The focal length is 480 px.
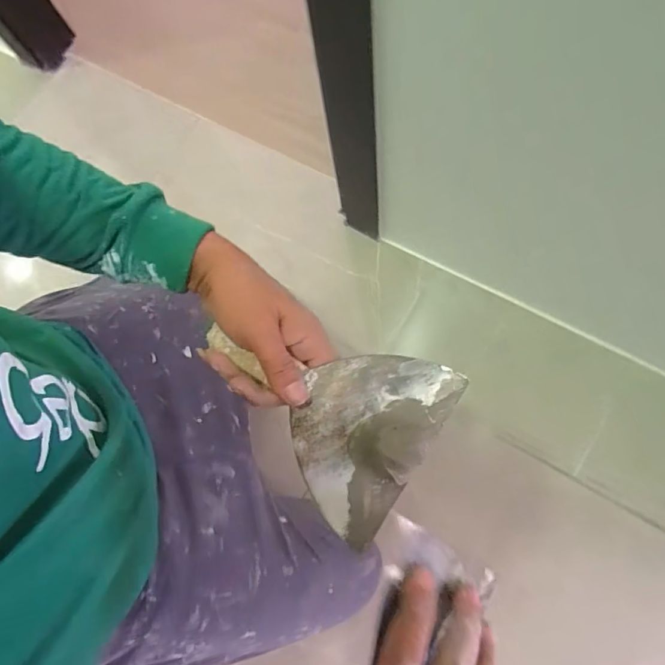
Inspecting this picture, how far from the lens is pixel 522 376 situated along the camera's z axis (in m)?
0.795

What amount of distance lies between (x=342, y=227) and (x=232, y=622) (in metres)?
0.645

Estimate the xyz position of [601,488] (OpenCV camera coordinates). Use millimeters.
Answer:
(414, 240, 736)

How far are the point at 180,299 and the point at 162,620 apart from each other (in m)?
0.375

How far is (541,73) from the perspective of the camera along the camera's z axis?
25.53 inches

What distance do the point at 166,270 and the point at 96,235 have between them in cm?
5.6

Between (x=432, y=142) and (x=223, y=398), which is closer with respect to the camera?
(x=223, y=398)

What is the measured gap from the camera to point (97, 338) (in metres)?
0.554

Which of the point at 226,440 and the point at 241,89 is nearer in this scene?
the point at 226,440

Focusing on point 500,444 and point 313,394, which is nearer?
point 313,394

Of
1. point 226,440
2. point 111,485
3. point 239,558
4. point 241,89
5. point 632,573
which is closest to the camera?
point 111,485

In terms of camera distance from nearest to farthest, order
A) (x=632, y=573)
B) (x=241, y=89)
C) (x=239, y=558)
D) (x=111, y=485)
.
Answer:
(x=111, y=485), (x=239, y=558), (x=632, y=573), (x=241, y=89)

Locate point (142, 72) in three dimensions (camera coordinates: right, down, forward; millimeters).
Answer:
(-464, -634, 1167)

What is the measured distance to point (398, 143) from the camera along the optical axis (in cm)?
77.2

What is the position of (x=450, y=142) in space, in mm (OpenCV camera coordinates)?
(190, -308, 774)

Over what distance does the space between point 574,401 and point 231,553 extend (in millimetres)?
567

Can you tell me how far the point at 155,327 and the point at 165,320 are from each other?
0.055 feet

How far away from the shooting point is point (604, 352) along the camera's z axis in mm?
765

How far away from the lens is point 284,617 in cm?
55.7

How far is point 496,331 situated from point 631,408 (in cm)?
23.4

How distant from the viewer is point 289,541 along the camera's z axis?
1.950 feet

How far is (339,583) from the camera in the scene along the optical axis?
0.605m

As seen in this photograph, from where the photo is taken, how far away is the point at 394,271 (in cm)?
87.5
